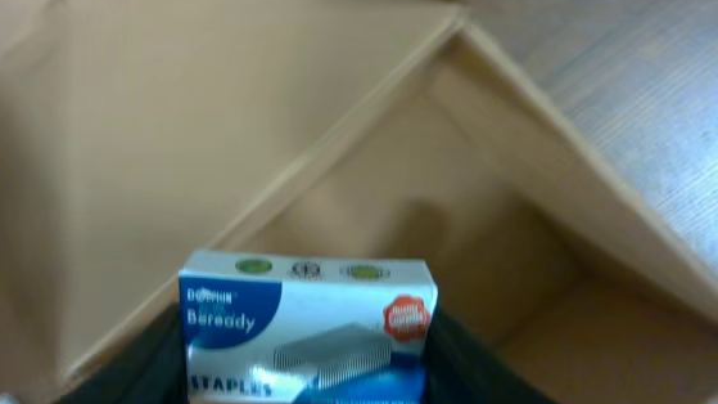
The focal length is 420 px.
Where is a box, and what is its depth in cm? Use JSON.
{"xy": [305, 327], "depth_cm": 8.1}
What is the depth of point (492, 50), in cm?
12.5
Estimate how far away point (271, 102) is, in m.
0.143
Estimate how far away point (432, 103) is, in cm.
22.4
